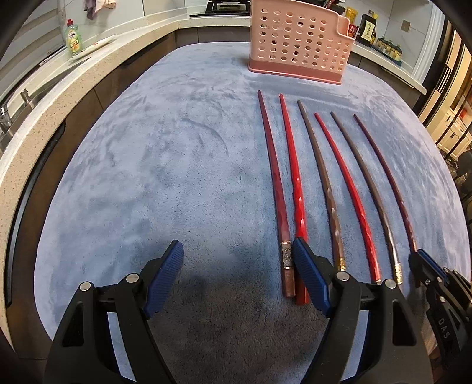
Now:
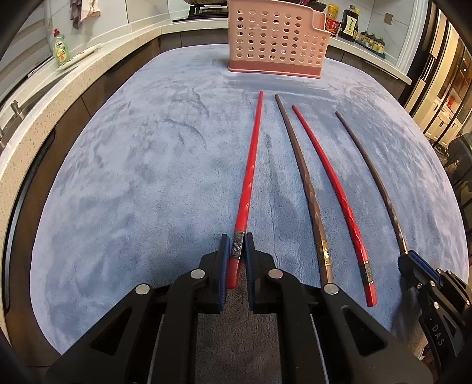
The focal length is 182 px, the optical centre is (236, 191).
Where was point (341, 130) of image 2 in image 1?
[361, 142]
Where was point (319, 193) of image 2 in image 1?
[339, 209]
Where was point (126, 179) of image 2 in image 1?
[140, 180]
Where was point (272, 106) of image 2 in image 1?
[294, 112]
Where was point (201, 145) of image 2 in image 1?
[221, 149]
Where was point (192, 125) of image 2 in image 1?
[212, 127]
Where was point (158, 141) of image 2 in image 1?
[175, 141]
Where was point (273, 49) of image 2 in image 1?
[296, 52]
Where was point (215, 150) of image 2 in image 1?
[237, 156]
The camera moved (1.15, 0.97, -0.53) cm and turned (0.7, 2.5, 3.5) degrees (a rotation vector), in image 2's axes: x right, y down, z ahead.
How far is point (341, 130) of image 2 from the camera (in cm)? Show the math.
Match in image 1: (361, 142)
Lens distortion: too large to triangulate
Estimated depth ≈ 19.3 cm
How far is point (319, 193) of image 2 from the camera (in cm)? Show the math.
Match in image 1: (339, 209)
Lens distortion: too large to triangulate
Estimated depth ≈ 14.6 cm
